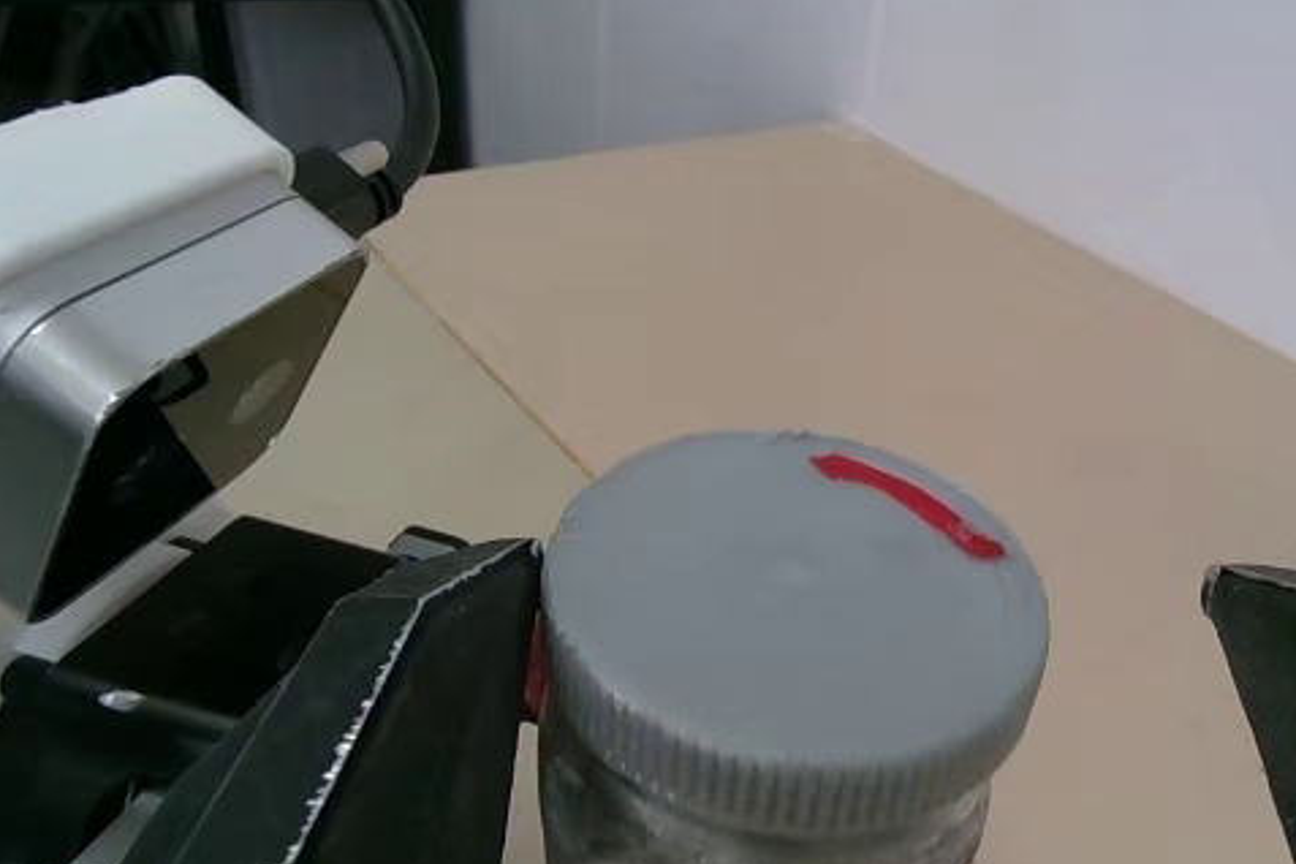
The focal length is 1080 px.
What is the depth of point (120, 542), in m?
0.118
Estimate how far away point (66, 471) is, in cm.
9.9
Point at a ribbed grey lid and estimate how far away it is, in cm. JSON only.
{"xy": [794, 653], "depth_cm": 8.6}
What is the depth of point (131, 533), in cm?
11.9
